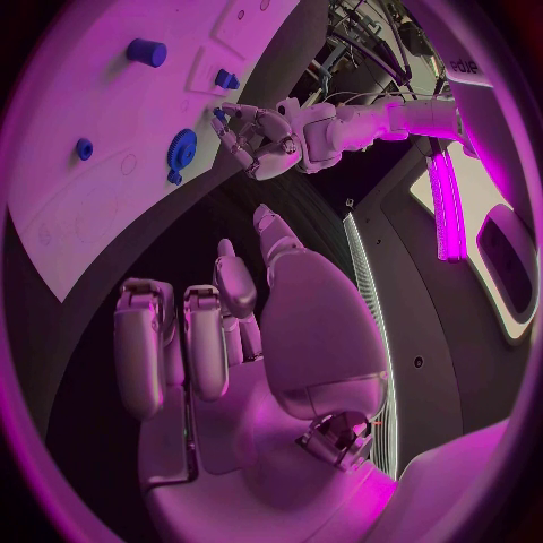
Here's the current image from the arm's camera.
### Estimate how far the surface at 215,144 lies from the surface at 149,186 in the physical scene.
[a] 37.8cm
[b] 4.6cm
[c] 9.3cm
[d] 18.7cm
d

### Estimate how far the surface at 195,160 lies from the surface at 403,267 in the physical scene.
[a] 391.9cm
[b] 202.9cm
b

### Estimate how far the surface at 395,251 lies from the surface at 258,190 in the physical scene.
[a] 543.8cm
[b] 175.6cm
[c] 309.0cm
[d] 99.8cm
b

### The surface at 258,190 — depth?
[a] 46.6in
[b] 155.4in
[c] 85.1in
a

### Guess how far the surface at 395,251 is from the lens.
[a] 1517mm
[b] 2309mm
a

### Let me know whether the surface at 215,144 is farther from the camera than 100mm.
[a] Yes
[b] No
a

